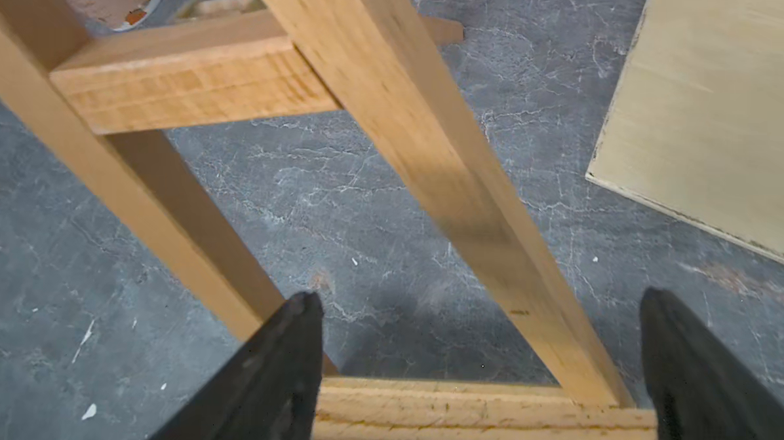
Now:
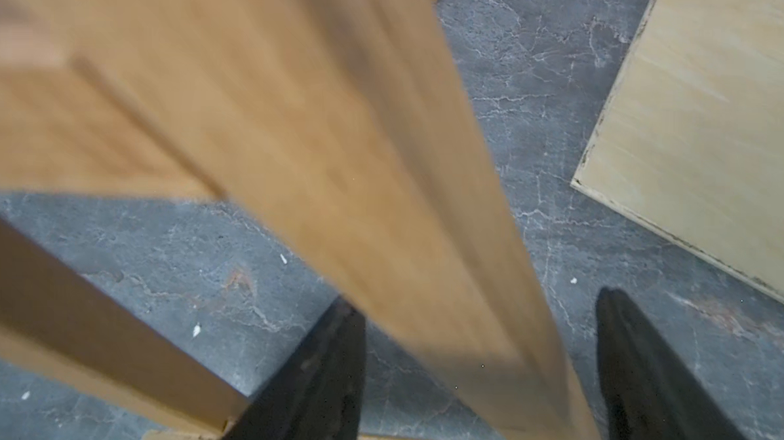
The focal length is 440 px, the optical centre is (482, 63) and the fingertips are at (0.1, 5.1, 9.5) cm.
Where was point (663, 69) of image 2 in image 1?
[656, 72]
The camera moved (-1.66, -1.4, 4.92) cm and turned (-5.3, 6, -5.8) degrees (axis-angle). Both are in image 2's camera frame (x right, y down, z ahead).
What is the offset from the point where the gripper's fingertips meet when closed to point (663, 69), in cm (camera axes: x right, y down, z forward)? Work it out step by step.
In image 1: (656, 72)
Lens distortion: small
Corrected for the turn = (656, 72) rotated by (5.3, -6, 5.8) degrees = (605, 46)
Shift in x = 605 - 663 = -58 px
Pixels from centre = 605 - 482 = 123 px
Depth = (focal length * move right - pixels from centre * move ahead) / shift = (440 * (-1.66) - 123 * 4.92) / (-58) = (-730.4 - 605.16) / (-58) = -1335.56 / (-58) = 23.0 cm
Right of the camera = (x - centre x) * depth / focal length = (663 - 482) * 23.0 / 440 = 9.5 cm
Down from the camera = (y - centre y) * depth / focal length = (69 - 63) * 23.0 / 440 = 0.3 cm
Offset = (right, down, depth) - fingertips = (9.5, 0.3, 23.0) - (0.1, 5.1, 9.5) = (9.4, -4.8, 13.5) cm
Between the fingers? no
